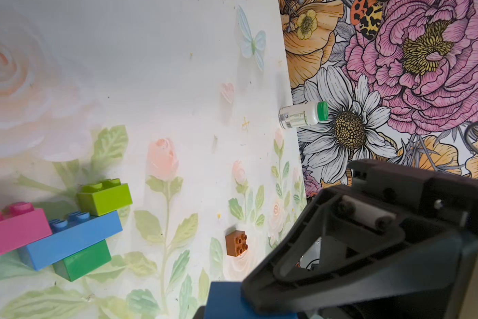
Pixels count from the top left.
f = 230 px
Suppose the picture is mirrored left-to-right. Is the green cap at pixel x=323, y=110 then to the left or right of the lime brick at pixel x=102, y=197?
Left

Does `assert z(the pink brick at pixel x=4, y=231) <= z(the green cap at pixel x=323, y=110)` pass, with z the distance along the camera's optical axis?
Yes

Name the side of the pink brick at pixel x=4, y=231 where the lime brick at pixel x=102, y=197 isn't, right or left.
Left

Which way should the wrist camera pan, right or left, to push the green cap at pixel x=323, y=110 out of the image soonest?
Left

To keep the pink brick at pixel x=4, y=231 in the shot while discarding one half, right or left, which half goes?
Right

